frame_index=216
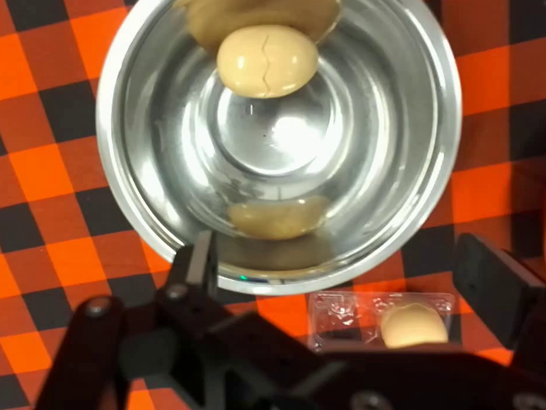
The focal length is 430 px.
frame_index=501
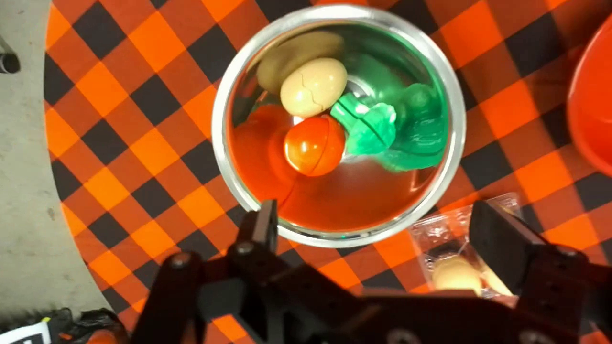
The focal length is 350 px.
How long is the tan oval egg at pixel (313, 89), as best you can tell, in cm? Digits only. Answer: 6.4
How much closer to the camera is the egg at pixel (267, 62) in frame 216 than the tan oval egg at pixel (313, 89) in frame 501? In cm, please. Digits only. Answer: 4.2
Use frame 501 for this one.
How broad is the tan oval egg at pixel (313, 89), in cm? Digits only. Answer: 4.4
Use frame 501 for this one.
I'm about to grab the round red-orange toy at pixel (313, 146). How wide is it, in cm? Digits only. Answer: 5.9
